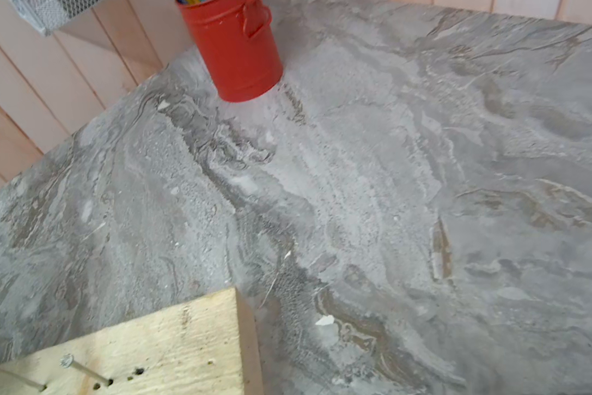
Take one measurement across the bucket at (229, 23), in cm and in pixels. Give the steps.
True size ≈ 8.5 cm
Opposite edges: (202, 56), (269, 25)
Size in pixels = √((269 - 202)² + (56 - 25)²) = 74 px
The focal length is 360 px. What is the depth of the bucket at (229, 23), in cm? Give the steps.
Distance from the camera = focal length · true size / size in pixels = 360 · 8.5 / 74 = 41.4 cm
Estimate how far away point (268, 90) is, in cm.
45.8
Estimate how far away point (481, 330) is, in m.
0.22
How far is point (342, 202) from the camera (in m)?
0.31
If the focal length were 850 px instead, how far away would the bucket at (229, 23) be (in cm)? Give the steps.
Distance from the camera = focal length · true size / size in pixels = 850 · 8.5 / 74 = 97.6 cm
